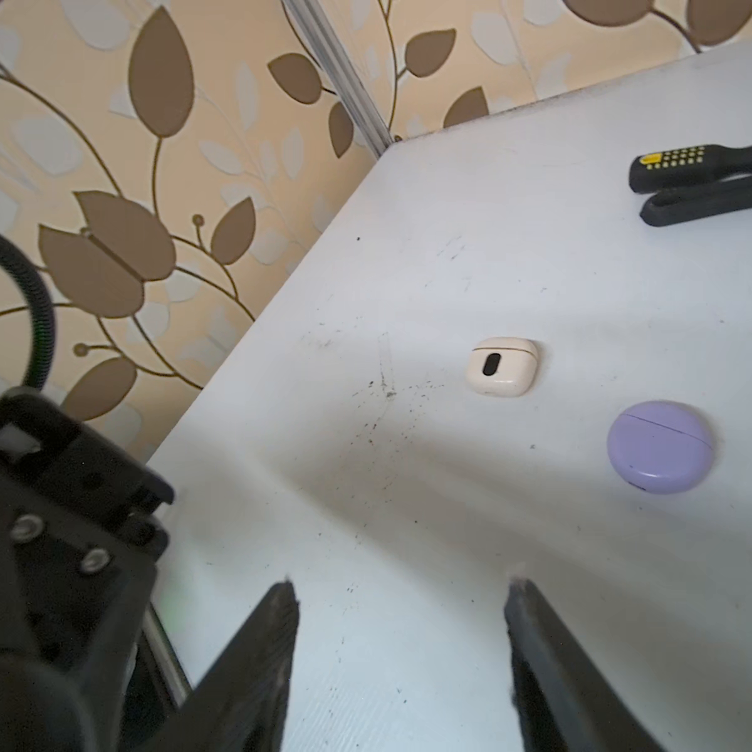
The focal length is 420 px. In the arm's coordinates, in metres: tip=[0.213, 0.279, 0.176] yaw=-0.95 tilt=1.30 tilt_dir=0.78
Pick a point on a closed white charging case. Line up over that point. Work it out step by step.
Closed white charging case: at (502, 367)
Going straight down, the gripper lands at: (577, 715)
Gap right in the image ≈ 0.011 m (as if seen from straight overhead; perspective puts the point's pixel left of the landing spot)
Gap up in the image ≈ 0.187 m
Image right, in the arm's axes = (cos(yaw), sin(yaw)) = (cos(-0.95), sin(-0.95)) = (0.582, -0.813)
Image up, in the arm's axes = (-sin(yaw), cos(yaw)) = (0.813, 0.582)
Move = gap right × image right + gap up × image up = 0.011 × (0.582, -0.813) + 0.187 × (0.813, 0.582) = (0.158, 0.100) m
Goal = tip + move = (0.213, 0.279) + (0.158, 0.100) = (0.371, 0.379) m
Distance to move = √(0.158² + 0.100²) = 0.187 m
Lined up already (within 0.02 m)? 0.187 ≥ 0.02, so no
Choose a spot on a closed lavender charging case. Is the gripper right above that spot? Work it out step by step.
Closed lavender charging case: at (660, 445)
Going straight down, the gripper lands at: (577, 715)
Gap right in the image ≈ 0.080 m
Gap up in the image ≈ 0.099 m
Image right, in the arm's axes = (cos(yaw), sin(yaw)) = (cos(-0.95), sin(-0.95)) = (0.582, -0.813)
Image up, in the arm's axes = (-sin(yaw), cos(yaw)) = (0.813, 0.582)
Move = gap right × image right + gap up × image up = 0.080 × (0.582, -0.813) + 0.099 × (0.813, 0.582) = (0.127, -0.007) m
Goal = tip + move = (0.213, 0.279) + (0.127, -0.007) = (0.340, 0.272) m
Distance to move = √(0.127² + (-0.007)²) = 0.127 m
Lined up (within 0.02 m)? 0.127 ≥ 0.02, so no
